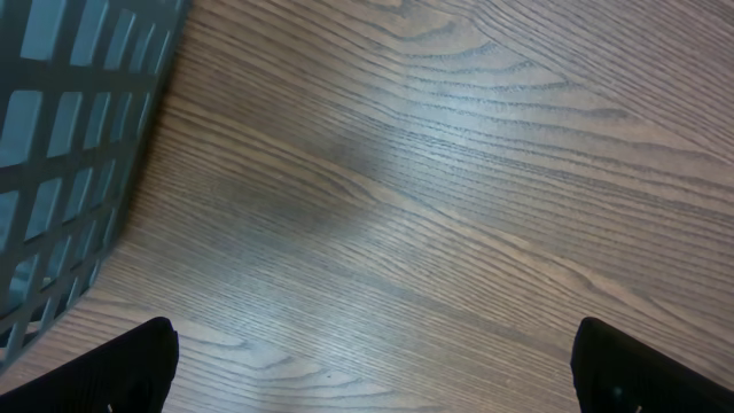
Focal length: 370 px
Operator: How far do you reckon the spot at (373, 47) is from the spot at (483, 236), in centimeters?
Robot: 16.2 centimeters.
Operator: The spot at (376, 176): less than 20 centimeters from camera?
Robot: Nope.
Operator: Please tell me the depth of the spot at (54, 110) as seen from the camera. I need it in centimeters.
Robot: 13.2 centimeters.
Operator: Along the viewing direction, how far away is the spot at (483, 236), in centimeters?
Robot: 29.0 centimeters.
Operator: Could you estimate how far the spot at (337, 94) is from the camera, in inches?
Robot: 10.1 inches.
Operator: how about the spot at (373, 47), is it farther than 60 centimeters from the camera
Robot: Nope.
